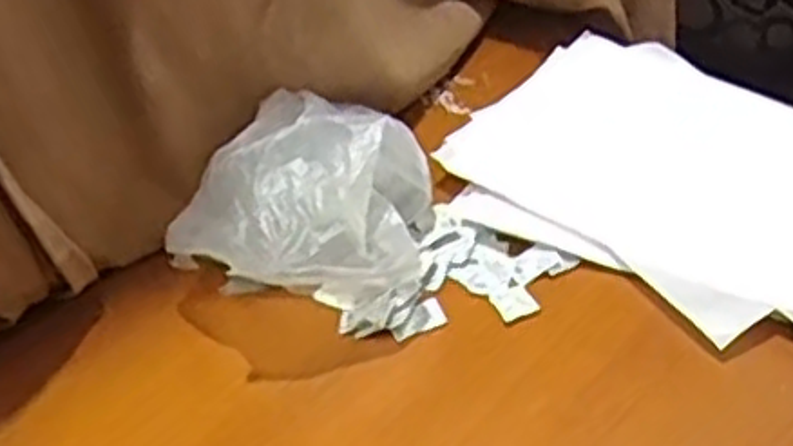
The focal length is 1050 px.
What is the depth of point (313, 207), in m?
0.744
